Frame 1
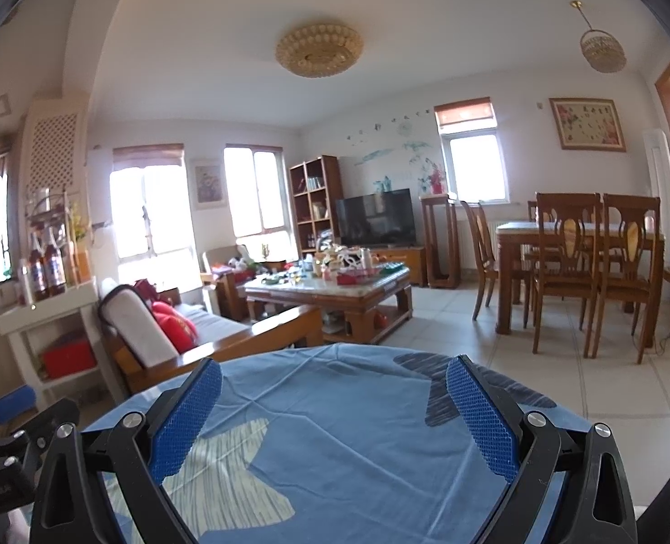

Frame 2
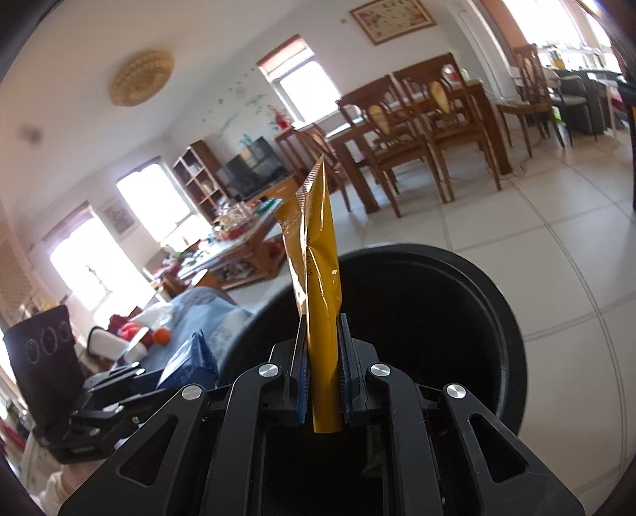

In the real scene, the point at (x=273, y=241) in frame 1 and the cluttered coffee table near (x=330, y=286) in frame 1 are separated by 2.71 metres, point to point.
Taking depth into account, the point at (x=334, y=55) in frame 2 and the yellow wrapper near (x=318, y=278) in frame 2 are 4.03 metres apart.
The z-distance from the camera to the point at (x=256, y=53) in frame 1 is 2.25 metres.
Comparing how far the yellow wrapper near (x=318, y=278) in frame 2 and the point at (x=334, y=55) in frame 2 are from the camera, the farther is the point at (x=334, y=55) in frame 2.
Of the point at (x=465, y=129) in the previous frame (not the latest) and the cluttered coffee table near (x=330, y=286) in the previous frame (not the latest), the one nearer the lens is the cluttered coffee table near (x=330, y=286) in the previous frame (not the latest).
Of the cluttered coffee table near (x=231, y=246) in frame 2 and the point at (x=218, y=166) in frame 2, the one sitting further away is the point at (x=218, y=166) in frame 2.
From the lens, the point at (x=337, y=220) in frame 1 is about 4.50 metres away.
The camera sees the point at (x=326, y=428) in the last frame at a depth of 0.08 metres.
